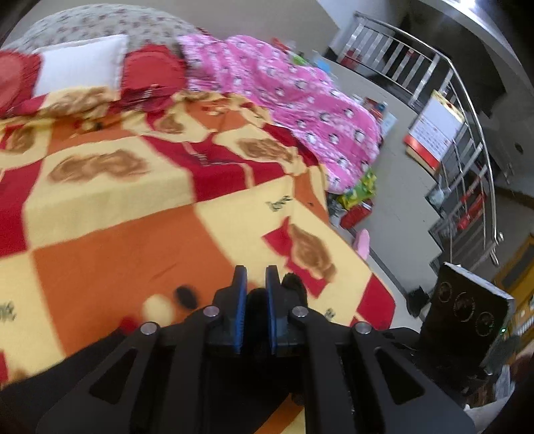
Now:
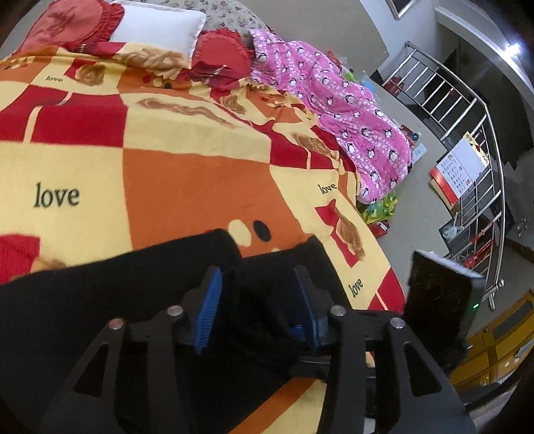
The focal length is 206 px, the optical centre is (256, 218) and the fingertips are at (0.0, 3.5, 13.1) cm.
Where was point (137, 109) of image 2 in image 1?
[36, 197]
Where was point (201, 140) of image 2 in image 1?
[100, 211]
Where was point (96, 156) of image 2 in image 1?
[10, 266]
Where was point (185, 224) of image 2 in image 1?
[102, 317]
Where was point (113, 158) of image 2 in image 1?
[23, 265]
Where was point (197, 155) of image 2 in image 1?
[99, 230]
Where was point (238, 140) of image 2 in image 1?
[145, 191]
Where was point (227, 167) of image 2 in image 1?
[137, 231]
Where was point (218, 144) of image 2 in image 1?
[120, 207]
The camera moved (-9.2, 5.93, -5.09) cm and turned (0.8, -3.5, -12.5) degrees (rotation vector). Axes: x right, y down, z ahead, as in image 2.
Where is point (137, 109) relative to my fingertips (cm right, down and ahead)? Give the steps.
Match in image 1: (36, 197)
Lens distortion: too large to triangulate
Estimated depth: about 18.6 cm
Right of the camera: about -14.0 cm
Down from the camera: about -12.7 cm
From the fingertips = (right, down, depth) - fingertips = (-14.0, -12.7, 18.6) - (0.0, 3.5, 13.1) = (-14.0, -16.2, 5.5) cm
Would closing now pinch that exact spot? no
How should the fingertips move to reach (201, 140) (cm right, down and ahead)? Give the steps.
Match in image 1: (100, 211)
Lens distortion: too large to triangulate
Estimated depth: about 25.2 cm
Right of the camera: about -7.3 cm
Down from the camera: about -10.3 cm
From the fingertips = (right, down, depth) - fingertips = (-7.3, -10.3, 25.2) - (0.0, 3.5, 13.1) = (-7.3, -13.8, 12.1) cm
Would closing now pinch that exact spot? no
